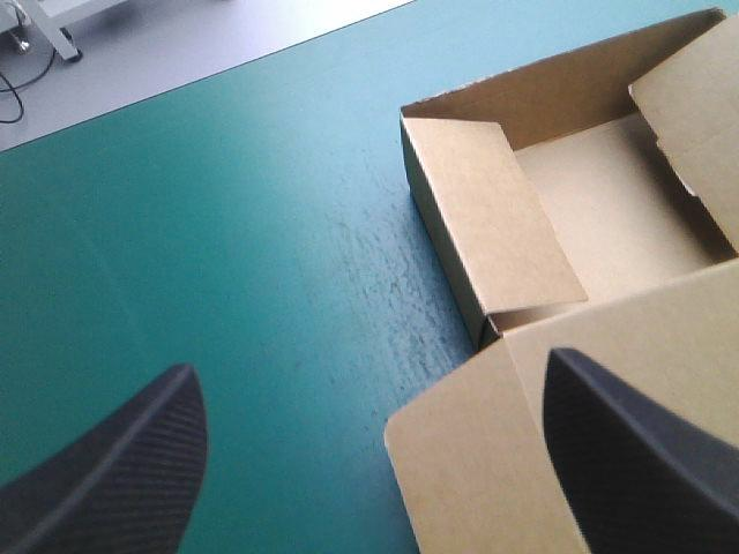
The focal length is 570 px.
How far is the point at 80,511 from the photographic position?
2.87 inches

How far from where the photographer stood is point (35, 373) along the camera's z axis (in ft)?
1.705

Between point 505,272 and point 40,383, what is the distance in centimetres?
41.6

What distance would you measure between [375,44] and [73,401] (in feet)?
1.543

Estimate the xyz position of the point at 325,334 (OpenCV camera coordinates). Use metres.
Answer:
(-0.035, 0.075, 0.498)

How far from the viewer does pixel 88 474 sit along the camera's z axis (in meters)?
0.078

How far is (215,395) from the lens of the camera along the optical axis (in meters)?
0.487

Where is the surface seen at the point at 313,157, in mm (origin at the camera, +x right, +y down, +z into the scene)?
(-53, -94, 586)

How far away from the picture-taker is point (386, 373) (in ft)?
1.558

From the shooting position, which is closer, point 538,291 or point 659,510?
point 659,510

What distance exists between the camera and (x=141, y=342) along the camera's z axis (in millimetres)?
519

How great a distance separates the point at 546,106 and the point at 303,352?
303 mm

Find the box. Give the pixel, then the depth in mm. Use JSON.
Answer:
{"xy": [599, 219], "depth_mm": 507}

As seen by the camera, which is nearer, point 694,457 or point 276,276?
point 694,457

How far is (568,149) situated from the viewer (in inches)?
21.39

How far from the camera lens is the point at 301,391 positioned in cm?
47.8

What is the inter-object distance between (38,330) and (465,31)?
0.530 meters
